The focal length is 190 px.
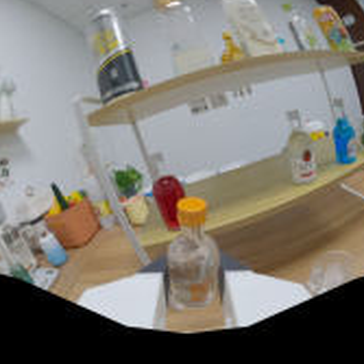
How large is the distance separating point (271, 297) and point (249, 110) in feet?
6.88

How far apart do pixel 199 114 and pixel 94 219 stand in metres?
1.57

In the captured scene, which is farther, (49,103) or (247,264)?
(49,103)

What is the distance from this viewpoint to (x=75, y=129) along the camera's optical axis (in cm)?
132.6

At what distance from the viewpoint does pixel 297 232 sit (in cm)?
34.9

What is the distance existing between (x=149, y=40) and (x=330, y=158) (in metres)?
2.19

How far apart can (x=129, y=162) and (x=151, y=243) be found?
77.66 inches

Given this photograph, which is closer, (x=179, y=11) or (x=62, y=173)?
(x=179, y=11)

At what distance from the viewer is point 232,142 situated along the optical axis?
78.20 inches

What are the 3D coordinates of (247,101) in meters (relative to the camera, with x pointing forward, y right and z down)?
(1.837, 0.706, -0.859)

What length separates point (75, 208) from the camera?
23.73 inches

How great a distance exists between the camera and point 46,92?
0.99 meters

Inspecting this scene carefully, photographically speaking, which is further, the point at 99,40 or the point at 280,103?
the point at 280,103

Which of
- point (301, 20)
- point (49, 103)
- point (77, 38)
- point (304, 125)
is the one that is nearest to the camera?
point (301, 20)

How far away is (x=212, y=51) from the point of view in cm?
168.9

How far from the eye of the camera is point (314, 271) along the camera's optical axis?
7.43 inches

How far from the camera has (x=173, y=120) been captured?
6.371 ft

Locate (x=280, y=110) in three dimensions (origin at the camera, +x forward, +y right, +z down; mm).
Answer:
(1843, 1114, -794)

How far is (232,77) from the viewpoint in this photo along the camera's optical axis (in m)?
0.19

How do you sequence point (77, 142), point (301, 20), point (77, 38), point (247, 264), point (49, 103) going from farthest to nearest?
point (77, 38)
point (77, 142)
point (49, 103)
point (247, 264)
point (301, 20)

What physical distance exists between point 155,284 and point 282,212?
44.4 centimetres

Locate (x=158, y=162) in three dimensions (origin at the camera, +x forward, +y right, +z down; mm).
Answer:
(226, -29, -23)
